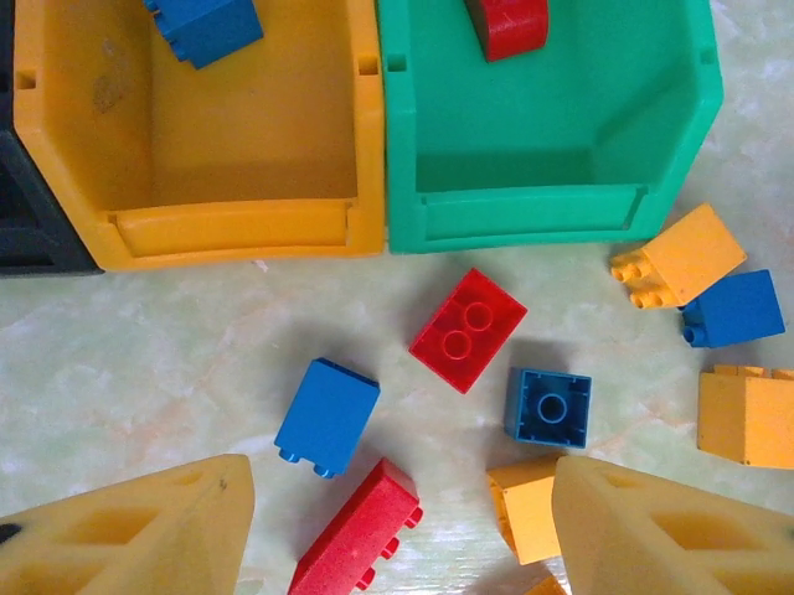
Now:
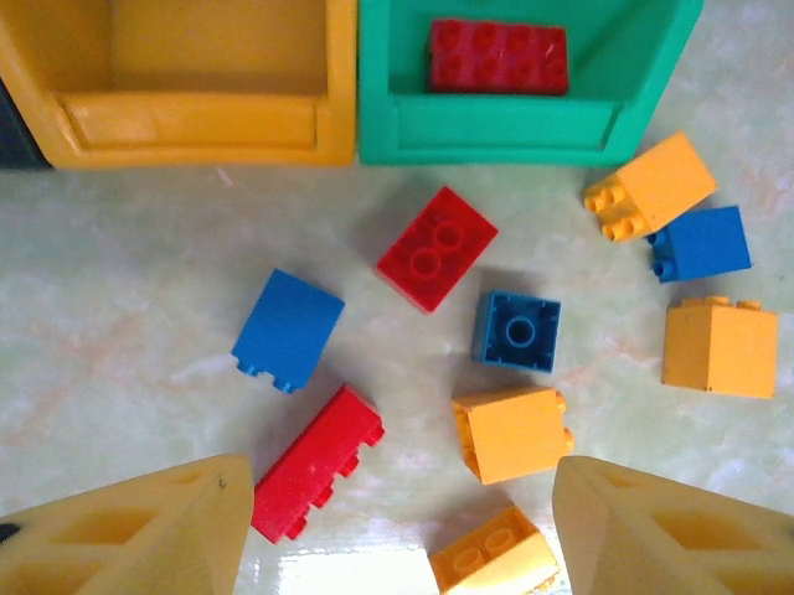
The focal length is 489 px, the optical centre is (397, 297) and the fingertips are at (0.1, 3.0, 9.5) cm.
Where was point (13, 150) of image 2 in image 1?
[67, 258]
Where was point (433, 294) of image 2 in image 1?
[465, 374]
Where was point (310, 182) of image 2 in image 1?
[343, 266]
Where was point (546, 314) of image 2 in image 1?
[577, 389]
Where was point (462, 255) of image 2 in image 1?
[492, 335]
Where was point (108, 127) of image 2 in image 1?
[155, 236]
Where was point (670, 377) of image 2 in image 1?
[706, 443]
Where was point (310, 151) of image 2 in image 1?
[342, 246]
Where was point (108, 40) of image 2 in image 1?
[150, 153]
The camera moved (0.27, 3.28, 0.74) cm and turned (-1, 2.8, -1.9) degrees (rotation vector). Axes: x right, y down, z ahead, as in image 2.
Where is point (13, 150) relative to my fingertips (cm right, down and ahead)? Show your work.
In image 1: (67, 258)
Lens distortion: small
Without the rotation = (67, 258) rotated by (1, -2.8, 1.9) degrees = (32, 236)
Disparity in y = 236 - 150 = 86 px
Pixels from centre = 236 - 297 = -61 px
Depth = (focal length * move down - pixels from centre * move ahead) / disparity = (489 * 3.28 - (-61) * 0.74) / 86 = (1603.92 - (-45.14)) / 86 = 1649.06 / 86 = 19.2 cm
Right of the camera ~ -15.3 cm
Down from the camera ~ -5.8 cm
From the fingertips = (right, down, depth) - fingertips = (-15.3, -5.8, 19.2) - (0.1, 3.0, 9.5) = (-15.4, -8.8, 9.7) cm
Between the fingers? no
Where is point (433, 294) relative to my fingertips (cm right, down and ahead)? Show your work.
In image 1: (465, 374)
Lens distortion: small
Without the rotation = (465, 374) rotated by (1, -2.8, 1.9) degrees = (438, 367)
Disparity in y = 367 - 294 = 73 px
Pixels from centre = 367 - 297 = 70 px
Depth = (focal length * move down - pixels from centre * move ahead) / disparity = (489 * 3.28 - 70 * 0.74) / 73 = (1603.92 - 51.8) / 73 = 1552.12 / 73 = 21.3 cm
Right of the camera = (x - centre x) * depth / focal length = (433 - 397) * 21.3 / 489 = 1.6 cm
Down from the camera = (y - centre y) * depth / focal length = (294 - 297) * 21.3 / 489 = -0.1 cm
From the fingertips = (right, down, depth) - fingertips = (1.6, -0.1, 21.3) - (0.1, 3.0, 9.5) = (1.5, -3.1, 11.8) cm
Between the fingers? no
